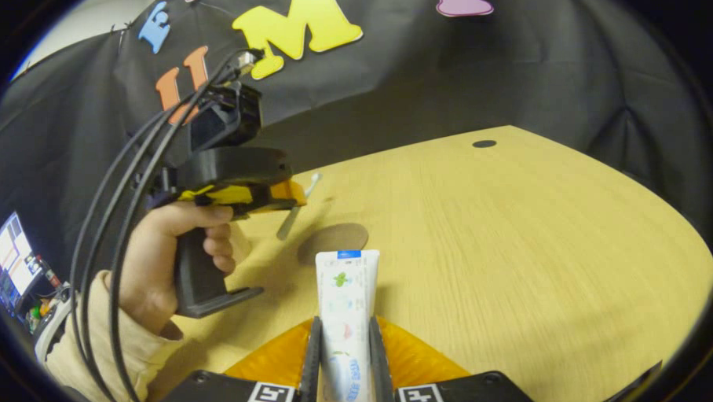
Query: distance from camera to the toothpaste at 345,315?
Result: ~12.5 cm
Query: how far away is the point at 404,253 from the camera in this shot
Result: ~24.2 cm
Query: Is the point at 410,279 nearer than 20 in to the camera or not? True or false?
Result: True
